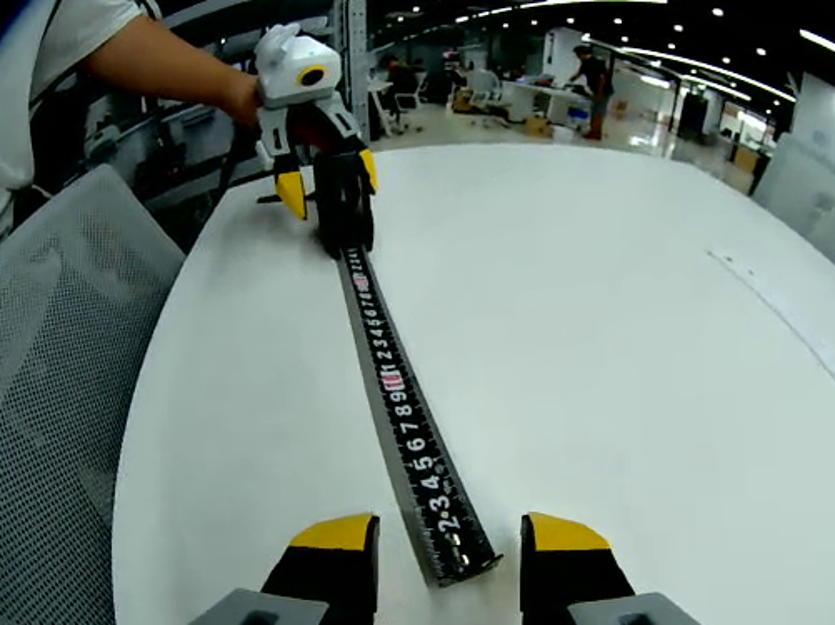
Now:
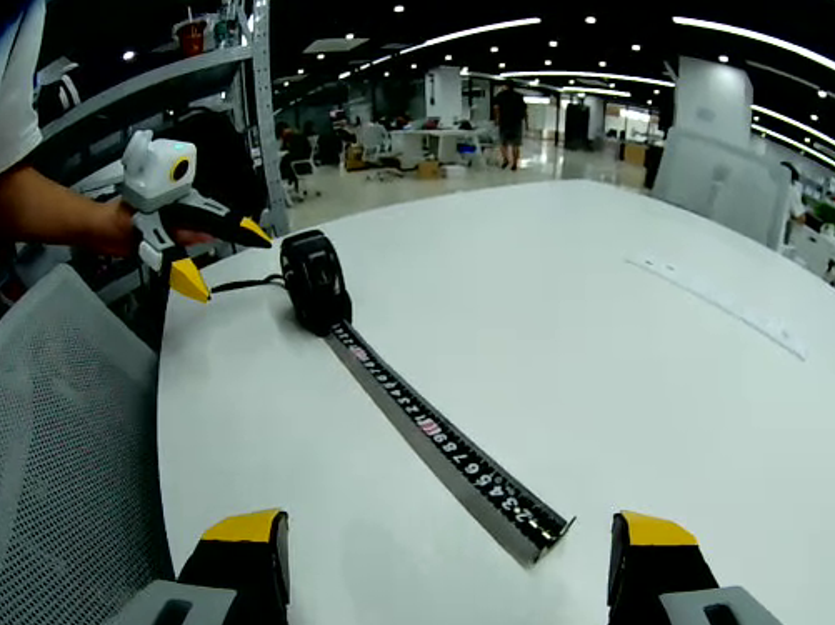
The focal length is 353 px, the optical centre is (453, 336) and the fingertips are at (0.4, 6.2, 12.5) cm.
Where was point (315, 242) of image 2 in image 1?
[347, 158]
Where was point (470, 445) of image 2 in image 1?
[427, 416]
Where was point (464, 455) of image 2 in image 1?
[414, 426]
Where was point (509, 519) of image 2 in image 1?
[427, 522]
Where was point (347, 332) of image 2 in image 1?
[360, 258]
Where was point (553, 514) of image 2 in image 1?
[483, 538]
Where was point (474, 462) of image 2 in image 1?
[421, 437]
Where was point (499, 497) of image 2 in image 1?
[431, 491]
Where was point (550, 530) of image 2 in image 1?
[472, 555]
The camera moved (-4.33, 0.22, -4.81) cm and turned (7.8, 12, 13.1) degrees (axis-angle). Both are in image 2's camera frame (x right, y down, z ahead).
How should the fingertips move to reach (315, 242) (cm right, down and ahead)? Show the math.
In image 1: (347, 158)
Lens distortion: too large to triangulate
Depth by eye: about 29.8 cm
Right of the camera: about -12.5 cm
Down from the camera: about -8.6 cm
Offset = (right, down, depth) - fingertips = (-12.5, -8.6, 29.8) - (0.4, 6.2, 12.5) = (-12.9, -14.8, 17.3) cm
Between the fingers? no
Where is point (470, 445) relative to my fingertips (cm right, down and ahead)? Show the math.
In image 1: (427, 416)
Lens distortion: small
With the camera's turn undone = (427, 416) rotated by (-7.8, -12, -13.1) degrees = (375, 485)
Parallax in x = 375 - 470 = -95 px
Pixels from centre = 375 - 453 = -78 px
Depth = (focal length * move right - pixels from centre * move ahead) / parallax = (353 * (-4.33) - (-78) * (-4.81)) / (-95) = (-1528.49 - 375.18) / (-95) = -1903.67 / (-95) = 20.0 cm
Right of the camera: about 1.0 cm
Down from the camera: about 6.4 cm
Offset = (right, down, depth) - fingertips = (1.0, 6.4, 20.0) - (0.4, 6.2, 12.5) = (0.6, 0.2, 7.5) cm
Between the fingers? no
